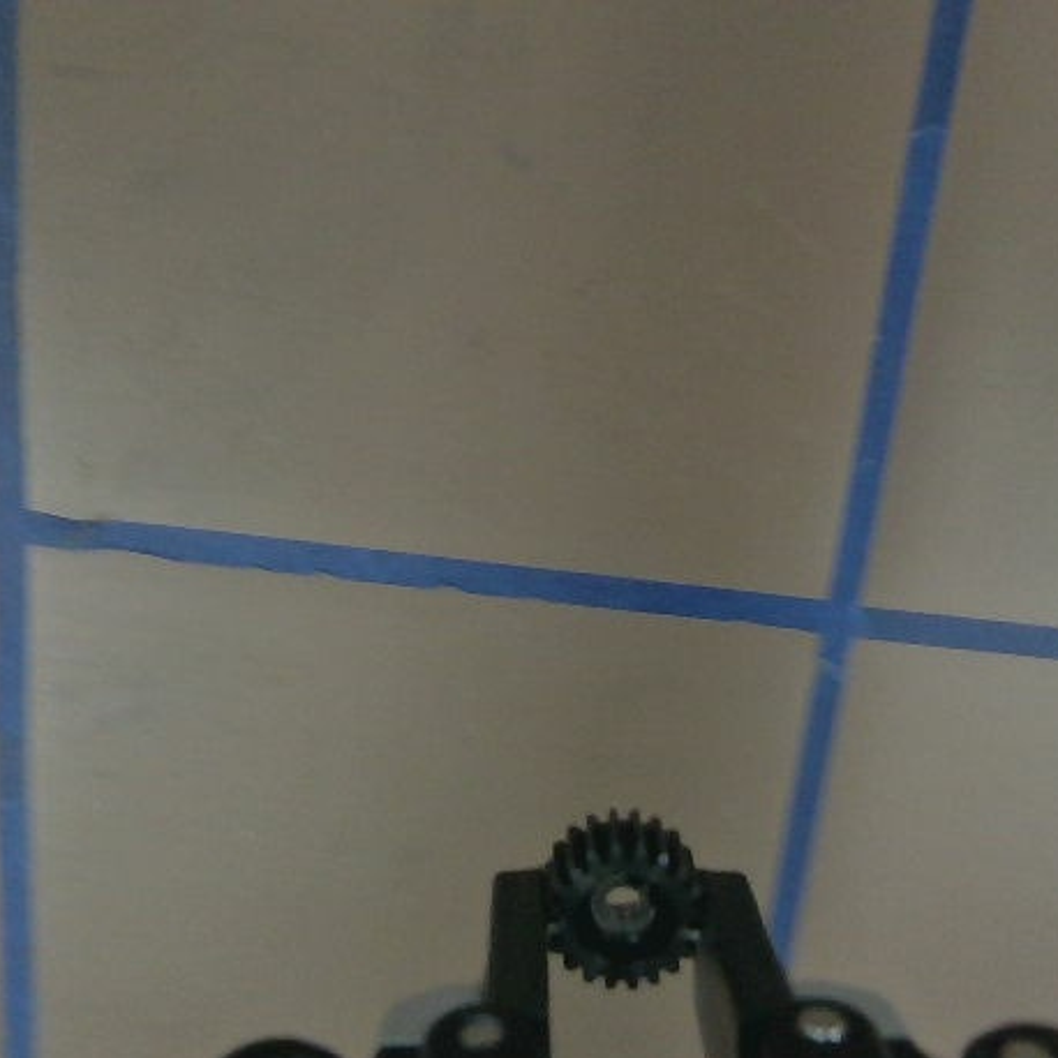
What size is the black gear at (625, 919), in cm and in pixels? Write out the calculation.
True span ≈ 2.3 cm
Opposite edges: (619, 818), (630, 984)
Span in pixels = √((630 - 619)² + (984 - 818)²) = 166 px
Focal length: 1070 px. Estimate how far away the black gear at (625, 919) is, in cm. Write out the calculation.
Depth = focal length · true span / span in pixels = 1070 · 2.3 / 166 = 14.8 cm
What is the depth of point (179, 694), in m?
0.317
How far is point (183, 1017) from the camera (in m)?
0.346
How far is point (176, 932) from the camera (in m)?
0.337
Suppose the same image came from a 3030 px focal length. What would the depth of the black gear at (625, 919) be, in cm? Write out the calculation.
Depth = focal length · true span / span in pixels = 3030 · 2.3 / 166 = 42.0 cm
